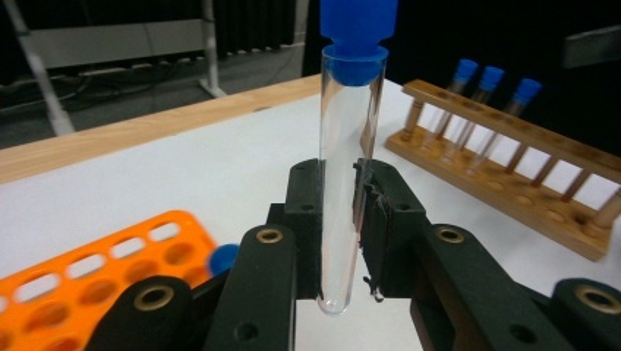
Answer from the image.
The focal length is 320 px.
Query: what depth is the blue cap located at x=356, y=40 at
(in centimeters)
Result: 5.6 centimeters.
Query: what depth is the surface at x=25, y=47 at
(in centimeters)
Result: 118.3 centimeters.
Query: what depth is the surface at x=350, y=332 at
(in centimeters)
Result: 21.6 centimeters.
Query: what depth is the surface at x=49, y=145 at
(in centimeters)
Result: 36.3 centimeters.
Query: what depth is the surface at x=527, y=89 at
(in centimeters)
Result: 29.2 centimeters.
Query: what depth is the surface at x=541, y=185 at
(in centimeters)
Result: 35.0 centimeters.
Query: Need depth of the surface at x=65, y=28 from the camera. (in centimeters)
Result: 126.6 centimeters.
